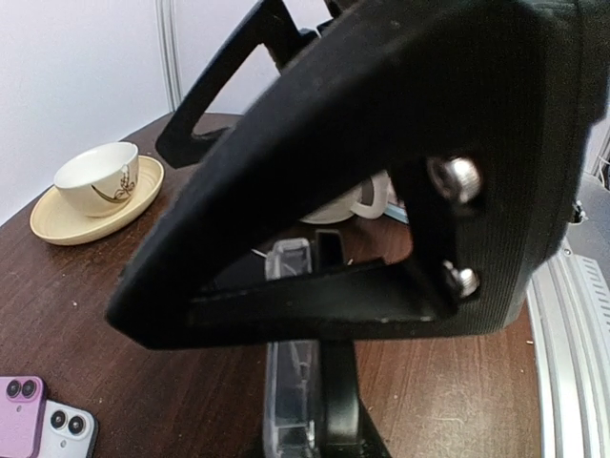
<question>If the image were cropped to keep only x < width / 2, would the part of the tan saucer at (x=55, y=221) be cut out?</question>
<answer>no</answer>
<question>Which gripper side, right or left, should face away from the phone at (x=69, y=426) for a sideways push, as the camera sees it?</question>
<answer>right</answer>
<question>In an upside-down mirrored copy of this picture, flipped only top to bottom, which half holds the white cup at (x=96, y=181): right or left?</question>
<answer>left</answer>
<question>Suppose the phone were placed in the white cup's spot. Would it appear larger in the camera image than it does now?</question>
<answer>no</answer>
<question>If this picture were rotated 90 degrees clockwise, which of the phone or the white cup would be further left?</question>
<answer>the phone</answer>
<question>Which border of the image, right or left, is farther from the white cup?</question>
<answer>right</answer>
